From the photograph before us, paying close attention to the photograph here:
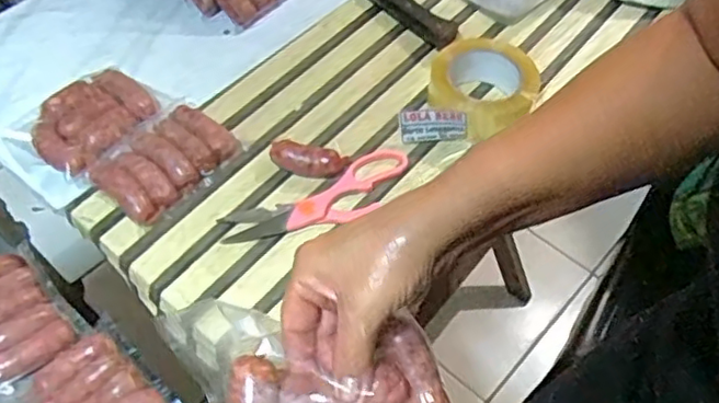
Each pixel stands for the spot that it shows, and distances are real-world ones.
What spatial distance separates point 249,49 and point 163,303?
323 millimetres

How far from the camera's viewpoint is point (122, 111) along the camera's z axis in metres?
0.710

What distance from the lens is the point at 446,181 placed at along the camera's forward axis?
381 millimetres

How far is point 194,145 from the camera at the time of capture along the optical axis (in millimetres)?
682

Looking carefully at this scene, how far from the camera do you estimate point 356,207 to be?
2.225 feet

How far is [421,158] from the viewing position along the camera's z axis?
2.348 feet

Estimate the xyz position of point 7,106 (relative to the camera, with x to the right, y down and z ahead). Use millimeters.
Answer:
(-386, -104, 751)

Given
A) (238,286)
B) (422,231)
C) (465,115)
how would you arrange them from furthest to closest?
(465,115) > (238,286) > (422,231)

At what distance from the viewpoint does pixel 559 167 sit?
383 mm

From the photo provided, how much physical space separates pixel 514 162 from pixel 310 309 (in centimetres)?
14.4

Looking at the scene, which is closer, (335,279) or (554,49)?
(335,279)

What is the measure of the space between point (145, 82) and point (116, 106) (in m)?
0.062

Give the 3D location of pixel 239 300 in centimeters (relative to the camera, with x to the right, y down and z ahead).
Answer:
(-10.8, 8.9, 61.4)

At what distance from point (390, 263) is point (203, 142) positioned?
37.5 cm

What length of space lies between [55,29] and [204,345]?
462 mm

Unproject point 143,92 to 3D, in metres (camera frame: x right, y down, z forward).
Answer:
(-0.232, -0.117, 0.735)

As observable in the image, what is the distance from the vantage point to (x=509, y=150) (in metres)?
0.382

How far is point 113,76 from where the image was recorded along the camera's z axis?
2.474 ft

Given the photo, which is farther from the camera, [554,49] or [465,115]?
[554,49]

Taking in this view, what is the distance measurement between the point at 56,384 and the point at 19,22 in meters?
0.468

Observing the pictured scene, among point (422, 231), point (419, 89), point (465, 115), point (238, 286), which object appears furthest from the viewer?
point (419, 89)

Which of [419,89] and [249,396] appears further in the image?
[419,89]

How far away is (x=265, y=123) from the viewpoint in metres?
0.738
